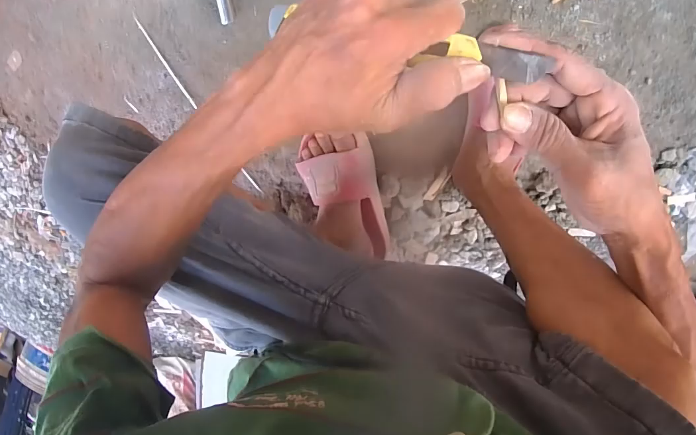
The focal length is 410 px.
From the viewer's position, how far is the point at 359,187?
1.816 ft

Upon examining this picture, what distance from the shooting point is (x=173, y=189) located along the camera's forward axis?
0.247 metres

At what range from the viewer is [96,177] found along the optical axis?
299 mm

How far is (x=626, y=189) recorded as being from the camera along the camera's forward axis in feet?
0.591

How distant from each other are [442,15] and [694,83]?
43.5cm

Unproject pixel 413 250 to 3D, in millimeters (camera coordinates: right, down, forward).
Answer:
(112, 57, 702)

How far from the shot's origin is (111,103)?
56.9cm

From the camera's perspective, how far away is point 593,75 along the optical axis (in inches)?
6.88

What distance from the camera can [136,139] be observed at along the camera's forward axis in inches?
13.45

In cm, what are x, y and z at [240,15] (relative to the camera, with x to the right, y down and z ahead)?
(-13.3, -22.8, 42.2)

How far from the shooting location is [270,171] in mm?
633

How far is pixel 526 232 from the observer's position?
1.140ft

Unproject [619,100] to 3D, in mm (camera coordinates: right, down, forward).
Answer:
(140, -61, 172)

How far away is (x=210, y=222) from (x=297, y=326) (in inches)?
4.48
